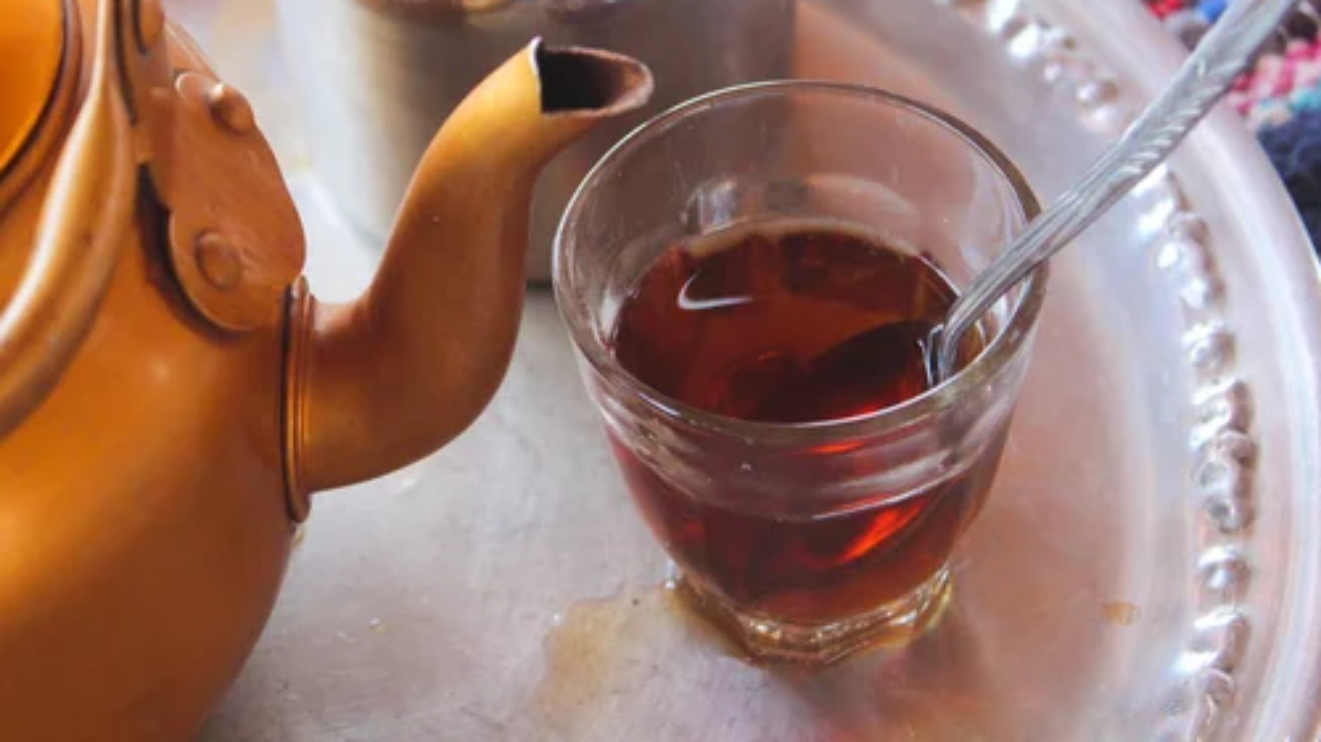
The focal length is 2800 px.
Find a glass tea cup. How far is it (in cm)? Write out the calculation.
Pixel: (804, 484)
Opposite edges: (778, 83), (830, 658)
Apparent span = sqrt((830 - 778)^2 + (658 - 83)^2) = 577 px
Actual span ≈ 7.9 cm
Depth = focal length * actual span / apparent span = 2800 * 7.9 / 577 = 38.3 cm
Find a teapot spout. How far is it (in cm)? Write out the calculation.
Pixel: (445, 278)
Opposite edges: (297, 510), (582, 51)
Apparent span = sqrt((582 - 297)^2 + (510 - 51)^2) = 540 px
Actual span ≈ 6.8 cm
Depth = focal length * actual span / apparent span = 2800 * 6.8 / 540 = 35.3 cm
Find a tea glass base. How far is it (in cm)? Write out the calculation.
Pixel: (830, 632)
Opposite edges: (706, 616), (944, 613)
Apparent span = sqrt((944 - 706)^2 + (616 - 613)^2) = 238 px
Actual span ≈ 3.3 cm
Depth = focal length * actual span / apparent span = 2800 * 3.3 / 238 = 38.8 cm
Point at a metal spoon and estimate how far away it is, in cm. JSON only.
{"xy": [1145, 133], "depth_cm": 37.4}
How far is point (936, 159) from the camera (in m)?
0.39
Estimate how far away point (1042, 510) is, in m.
0.40
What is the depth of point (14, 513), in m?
0.32
